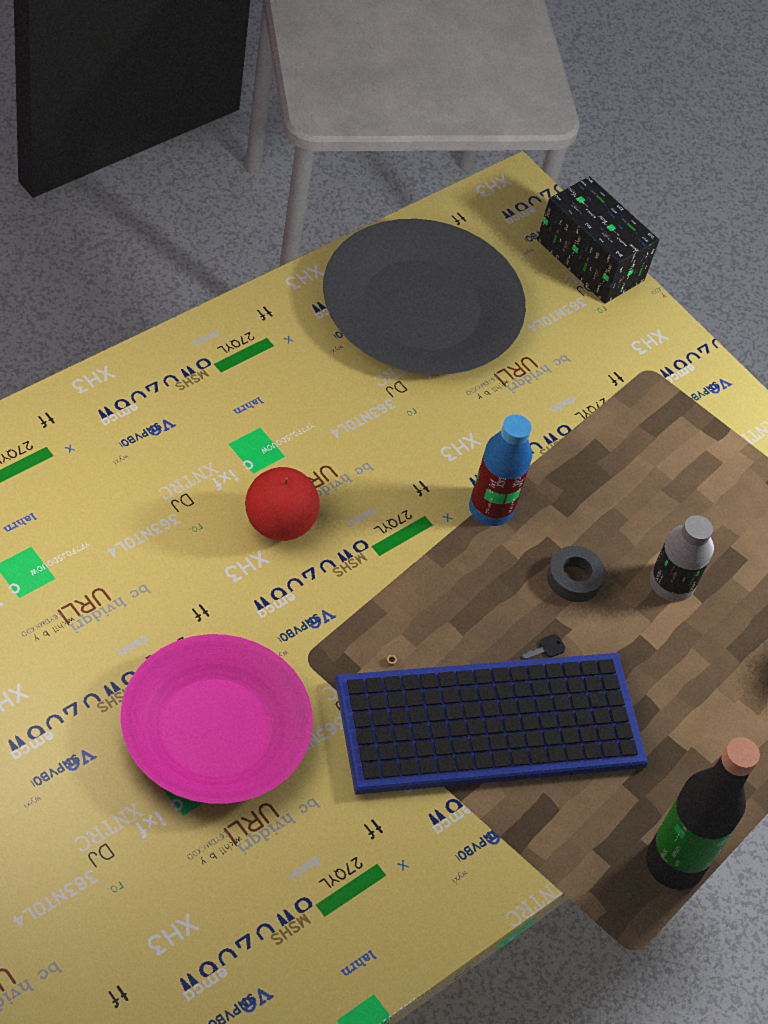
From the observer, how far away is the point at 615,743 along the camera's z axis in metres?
1.929

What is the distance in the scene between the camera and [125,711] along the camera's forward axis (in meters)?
1.866

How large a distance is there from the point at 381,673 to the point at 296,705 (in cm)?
9.8

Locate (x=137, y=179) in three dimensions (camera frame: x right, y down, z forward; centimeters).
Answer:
(-42.1, -56.8, 325.6)

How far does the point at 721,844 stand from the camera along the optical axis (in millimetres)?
1791

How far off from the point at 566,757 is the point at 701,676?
193 millimetres

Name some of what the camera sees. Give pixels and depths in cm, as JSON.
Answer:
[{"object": "bottle", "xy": [502, 472], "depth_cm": 200.5}]

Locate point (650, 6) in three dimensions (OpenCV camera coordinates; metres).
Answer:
(0.518, -0.982, 3.705)

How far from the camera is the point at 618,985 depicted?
2.540 meters

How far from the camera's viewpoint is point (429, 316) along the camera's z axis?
224.0cm

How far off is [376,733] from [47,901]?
36.0cm

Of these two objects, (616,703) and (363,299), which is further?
(363,299)

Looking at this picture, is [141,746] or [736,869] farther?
[736,869]

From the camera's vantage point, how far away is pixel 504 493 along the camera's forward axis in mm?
2034

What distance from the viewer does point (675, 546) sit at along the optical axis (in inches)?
78.80

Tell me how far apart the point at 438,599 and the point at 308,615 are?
141 millimetres

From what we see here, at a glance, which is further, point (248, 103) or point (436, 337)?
point (248, 103)

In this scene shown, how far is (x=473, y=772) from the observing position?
1.891 metres
